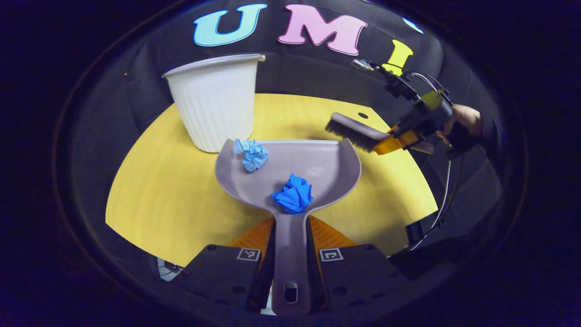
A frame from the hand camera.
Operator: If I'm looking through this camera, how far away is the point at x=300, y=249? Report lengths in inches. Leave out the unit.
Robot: 3.6
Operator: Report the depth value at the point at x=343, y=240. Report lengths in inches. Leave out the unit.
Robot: 3.4
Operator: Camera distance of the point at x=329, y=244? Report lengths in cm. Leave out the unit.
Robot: 8.2
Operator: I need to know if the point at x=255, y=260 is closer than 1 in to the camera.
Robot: no
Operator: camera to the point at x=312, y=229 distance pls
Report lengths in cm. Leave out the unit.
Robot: 10.4
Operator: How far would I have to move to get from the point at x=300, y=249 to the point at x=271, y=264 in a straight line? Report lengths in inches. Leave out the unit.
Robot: 1.0
